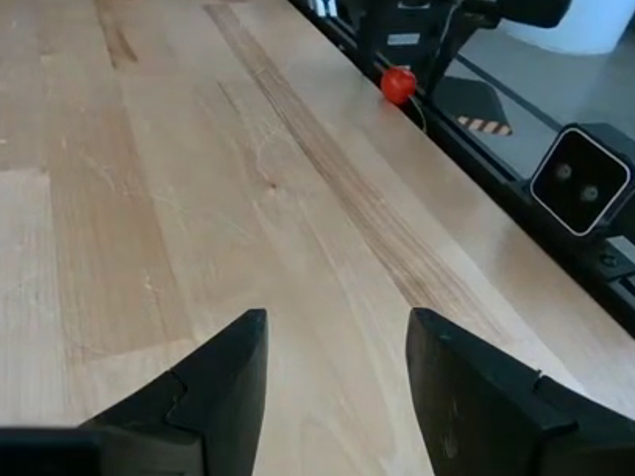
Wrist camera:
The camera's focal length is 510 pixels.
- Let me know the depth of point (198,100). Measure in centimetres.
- 33.5 cm
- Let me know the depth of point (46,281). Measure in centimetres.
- 20.4 cm
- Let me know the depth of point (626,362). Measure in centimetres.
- 22.1 cm
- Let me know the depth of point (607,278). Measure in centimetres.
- 25.0 cm
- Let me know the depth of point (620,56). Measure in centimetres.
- 288.9 cm
